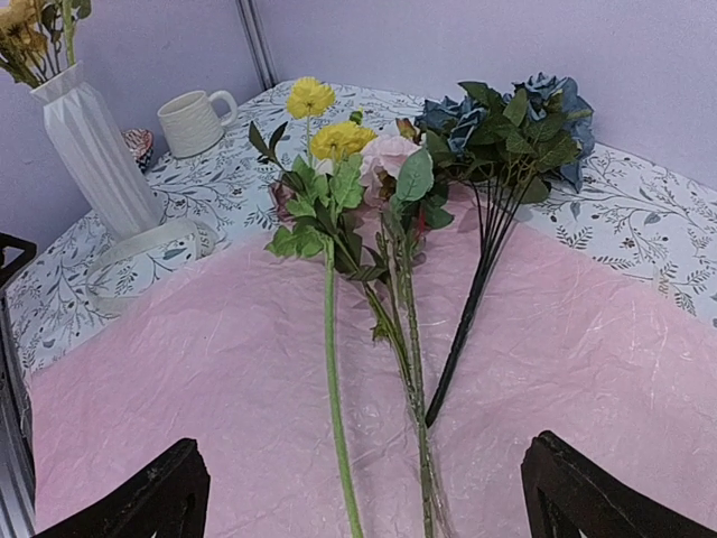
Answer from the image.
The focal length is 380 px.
Tell me whether the vase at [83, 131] needs to go down or up in the image to reach the pink paper at [578, 353]. down
Compared to the green leaf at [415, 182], is the vase more to the left or to the right in this photo? left
To reach the pink paper at [578, 353], does the vase need to go left or right, judging by the image? right
The green leaf stays put; to reach it, must the cream mug move farther from the camera or closer to it? closer
Going from the vase at [83, 131] to the cream mug at [193, 126], what are the camera-frame left/right, up/down and forward/back distances? (in cm) 3.6 cm right / 7.8 cm up / 22.2 cm forward
